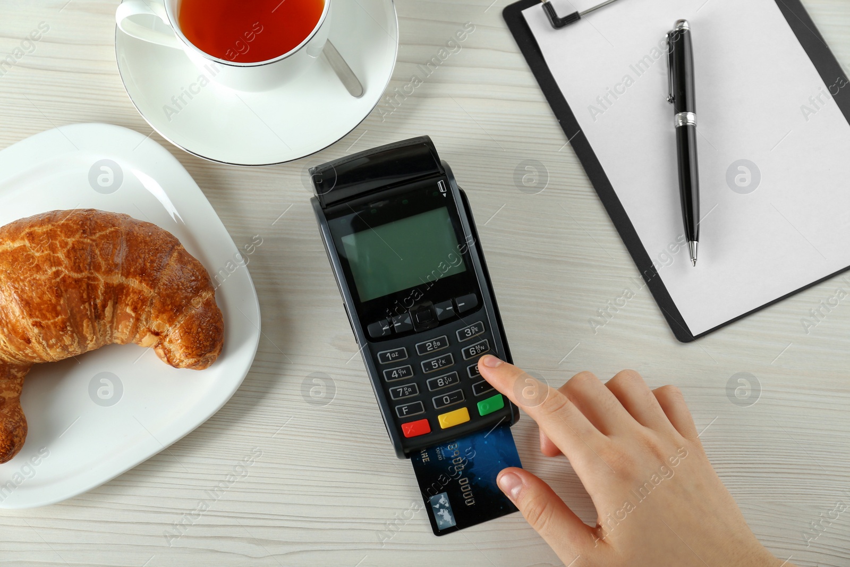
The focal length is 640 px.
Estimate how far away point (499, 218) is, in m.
0.367
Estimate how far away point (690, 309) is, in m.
0.362
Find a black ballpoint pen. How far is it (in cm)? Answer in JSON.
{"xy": [684, 127], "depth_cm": 36.3}
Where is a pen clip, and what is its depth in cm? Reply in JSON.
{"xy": [670, 69], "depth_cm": 37.2}
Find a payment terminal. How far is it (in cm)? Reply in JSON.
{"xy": [415, 292], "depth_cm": 31.5}
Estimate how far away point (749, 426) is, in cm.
35.9
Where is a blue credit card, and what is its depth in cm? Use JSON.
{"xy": [466, 479], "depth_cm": 33.0}
